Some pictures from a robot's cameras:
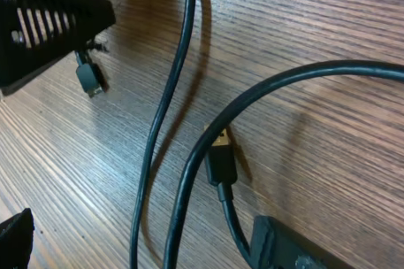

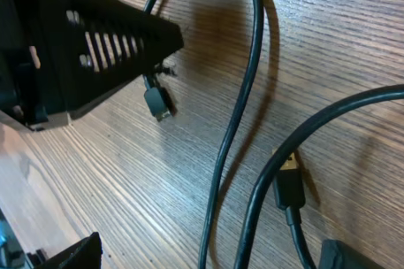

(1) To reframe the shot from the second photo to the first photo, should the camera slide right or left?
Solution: Right.
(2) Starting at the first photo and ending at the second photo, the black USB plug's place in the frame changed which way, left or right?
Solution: Right.
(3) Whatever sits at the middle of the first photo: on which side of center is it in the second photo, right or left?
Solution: Right.
